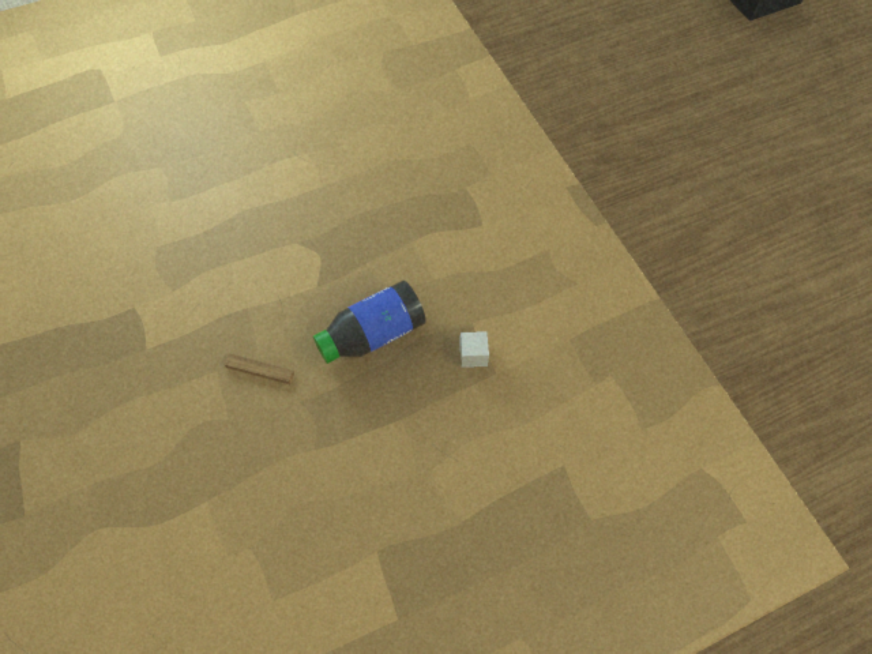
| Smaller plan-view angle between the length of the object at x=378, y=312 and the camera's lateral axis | 31 degrees |
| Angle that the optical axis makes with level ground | 62 degrees |
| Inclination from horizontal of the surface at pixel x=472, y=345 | 0 degrees |
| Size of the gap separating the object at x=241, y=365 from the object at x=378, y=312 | 3.0 centimeters |
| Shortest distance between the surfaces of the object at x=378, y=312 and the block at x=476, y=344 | 3.6 centimeters |
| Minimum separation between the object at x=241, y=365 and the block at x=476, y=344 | 16.2 centimeters |
